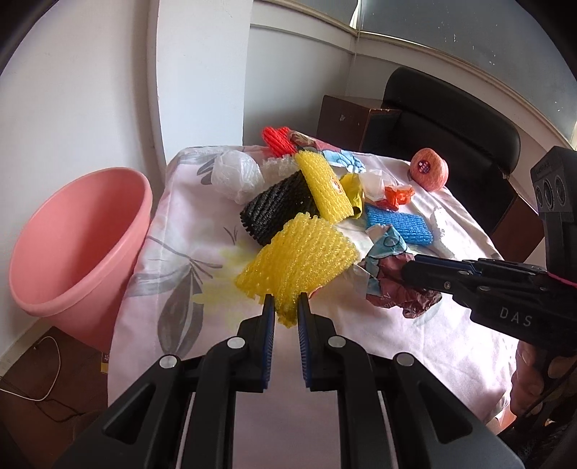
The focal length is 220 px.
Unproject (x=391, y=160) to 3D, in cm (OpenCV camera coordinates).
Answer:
(20.4, -16.7, 38.0)

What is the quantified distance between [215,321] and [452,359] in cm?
21.1

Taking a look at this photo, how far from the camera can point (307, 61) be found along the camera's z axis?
0.872 m

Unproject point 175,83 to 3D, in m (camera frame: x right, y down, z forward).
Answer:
(-0.274, -0.396, 0.387)

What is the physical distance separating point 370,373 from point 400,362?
14 millimetres

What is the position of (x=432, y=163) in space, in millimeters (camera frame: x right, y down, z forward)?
(259, -146, 317)

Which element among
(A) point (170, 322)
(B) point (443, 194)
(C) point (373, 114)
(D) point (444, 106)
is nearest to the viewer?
(A) point (170, 322)

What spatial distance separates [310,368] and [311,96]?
1.352 metres

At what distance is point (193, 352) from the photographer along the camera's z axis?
134mm

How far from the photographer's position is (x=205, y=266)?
0.187 m

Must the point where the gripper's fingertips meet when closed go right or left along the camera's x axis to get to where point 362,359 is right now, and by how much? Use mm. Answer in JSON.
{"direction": "right", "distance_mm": 26}

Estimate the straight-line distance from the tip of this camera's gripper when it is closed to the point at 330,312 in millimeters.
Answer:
58

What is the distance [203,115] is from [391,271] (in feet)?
1.996

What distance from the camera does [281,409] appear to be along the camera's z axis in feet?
0.379

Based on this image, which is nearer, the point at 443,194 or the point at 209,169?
the point at 209,169

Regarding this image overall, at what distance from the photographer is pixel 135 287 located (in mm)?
149

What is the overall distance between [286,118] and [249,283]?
116.2cm

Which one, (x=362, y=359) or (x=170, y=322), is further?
(x=170, y=322)

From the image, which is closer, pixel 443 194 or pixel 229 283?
pixel 229 283

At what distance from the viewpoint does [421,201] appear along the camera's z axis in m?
0.317

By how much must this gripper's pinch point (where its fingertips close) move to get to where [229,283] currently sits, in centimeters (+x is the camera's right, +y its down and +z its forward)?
(-4.8, -0.3, 5.0)

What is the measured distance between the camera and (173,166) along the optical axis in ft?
0.968

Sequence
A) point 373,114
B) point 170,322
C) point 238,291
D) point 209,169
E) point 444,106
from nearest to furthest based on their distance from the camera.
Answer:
point 170,322
point 238,291
point 209,169
point 373,114
point 444,106

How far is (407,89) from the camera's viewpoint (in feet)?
2.655

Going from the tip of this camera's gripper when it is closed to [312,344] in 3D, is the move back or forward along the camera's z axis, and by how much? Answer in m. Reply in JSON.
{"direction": "back", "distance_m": 0.051}

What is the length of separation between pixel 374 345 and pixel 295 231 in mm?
109

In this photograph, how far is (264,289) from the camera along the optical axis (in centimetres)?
12.6
